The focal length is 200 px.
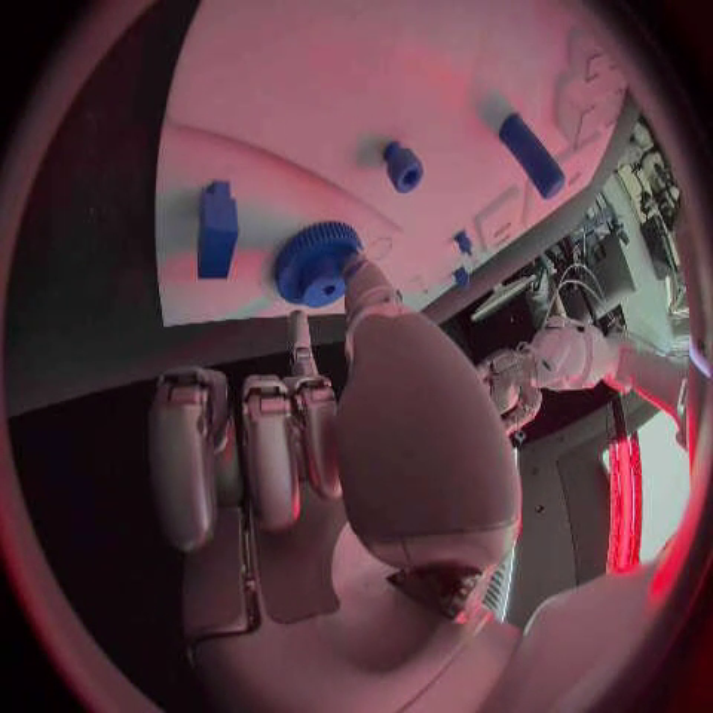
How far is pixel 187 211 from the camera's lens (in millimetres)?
59

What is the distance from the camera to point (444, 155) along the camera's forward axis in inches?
3.08

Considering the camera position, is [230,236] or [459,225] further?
[459,225]

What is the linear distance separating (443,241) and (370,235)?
0.309 ft

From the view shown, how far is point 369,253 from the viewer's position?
0.15 metres

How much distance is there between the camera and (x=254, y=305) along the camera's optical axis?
5.38 inches

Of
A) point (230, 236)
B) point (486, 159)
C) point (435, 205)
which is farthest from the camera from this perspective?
point (435, 205)

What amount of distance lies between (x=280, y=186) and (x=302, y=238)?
0.096ft

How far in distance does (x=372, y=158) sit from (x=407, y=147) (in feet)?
0.06

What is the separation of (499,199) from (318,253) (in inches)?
6.90

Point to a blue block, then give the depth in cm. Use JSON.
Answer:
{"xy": [217, 228], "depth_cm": 5.3}

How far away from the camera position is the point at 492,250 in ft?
0.80

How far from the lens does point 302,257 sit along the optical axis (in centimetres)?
10.6

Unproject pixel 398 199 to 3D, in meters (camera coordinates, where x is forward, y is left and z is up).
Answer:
(0.099, -0.027, 0.071)

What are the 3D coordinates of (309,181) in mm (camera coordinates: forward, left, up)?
(79, 19, 65)

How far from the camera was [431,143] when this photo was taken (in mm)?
69

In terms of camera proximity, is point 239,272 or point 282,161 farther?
point 239,272

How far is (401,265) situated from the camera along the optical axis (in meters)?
0.19
